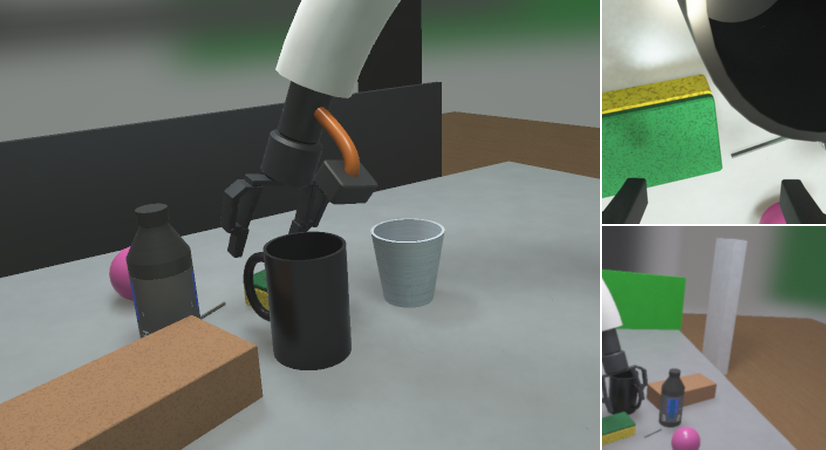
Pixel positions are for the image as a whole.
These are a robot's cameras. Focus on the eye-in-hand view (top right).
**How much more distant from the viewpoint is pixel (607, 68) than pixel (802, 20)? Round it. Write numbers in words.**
Three centimetres

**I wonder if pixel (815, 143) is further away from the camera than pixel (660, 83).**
Yes

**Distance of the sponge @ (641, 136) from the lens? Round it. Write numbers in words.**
Fourteen centimetres

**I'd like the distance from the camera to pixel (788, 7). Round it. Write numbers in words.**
Thirteen centimetres

